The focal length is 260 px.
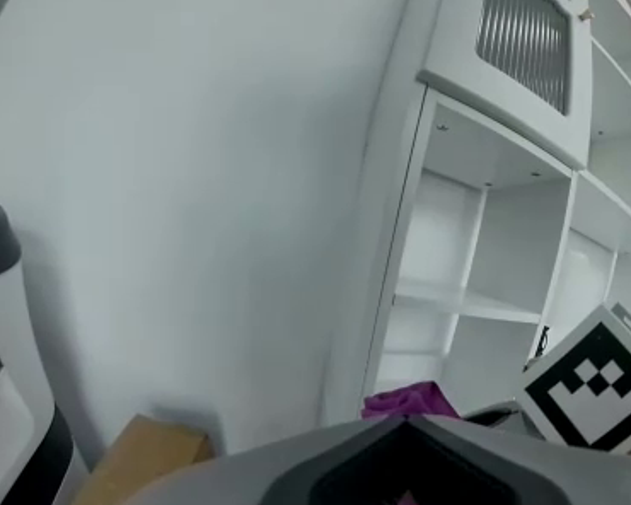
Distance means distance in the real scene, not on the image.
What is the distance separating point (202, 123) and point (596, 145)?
3.445 ft

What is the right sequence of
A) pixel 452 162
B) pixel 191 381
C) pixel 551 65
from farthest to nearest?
pixel 191 381 → pixel 452 162 → pixel 551 65

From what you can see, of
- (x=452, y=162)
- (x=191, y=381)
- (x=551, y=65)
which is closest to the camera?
(x=551, y=65)

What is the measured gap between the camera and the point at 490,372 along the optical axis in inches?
14.26

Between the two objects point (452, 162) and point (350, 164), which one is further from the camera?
point (350, 164)

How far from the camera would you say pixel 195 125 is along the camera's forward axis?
0.492 m

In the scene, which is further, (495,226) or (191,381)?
(191,381)

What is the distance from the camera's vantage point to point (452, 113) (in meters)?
0.264

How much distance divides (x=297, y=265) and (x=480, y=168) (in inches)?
15.07

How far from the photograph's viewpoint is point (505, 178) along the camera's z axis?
1.235ft

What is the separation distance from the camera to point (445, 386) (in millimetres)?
494

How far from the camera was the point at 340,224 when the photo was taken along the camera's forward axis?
50.3 cm

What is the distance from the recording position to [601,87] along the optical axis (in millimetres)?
315

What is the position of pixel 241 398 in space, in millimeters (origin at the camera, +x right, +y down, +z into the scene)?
(-180, 311, 533)

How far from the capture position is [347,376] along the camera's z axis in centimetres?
31.4

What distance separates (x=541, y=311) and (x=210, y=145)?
64.7cm

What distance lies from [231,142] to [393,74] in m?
0.310

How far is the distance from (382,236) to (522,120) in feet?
0.787

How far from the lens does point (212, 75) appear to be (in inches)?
19.07

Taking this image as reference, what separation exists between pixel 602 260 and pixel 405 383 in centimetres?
83.6

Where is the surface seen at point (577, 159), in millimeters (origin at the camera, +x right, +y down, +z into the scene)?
(367, -159, 246)

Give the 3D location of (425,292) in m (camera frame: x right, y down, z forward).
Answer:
(0.151, 0.055, 0.332)
